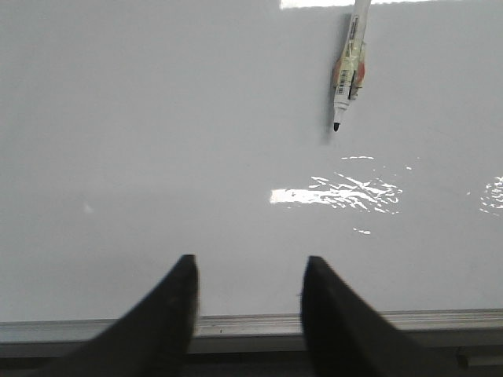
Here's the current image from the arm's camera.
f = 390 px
The move that takes the tool tip to the marker located at column 350, row 66, in its own frame, is 9.5 centimeters right, 3.8 centimeters up and 27.4 centimeters forward.
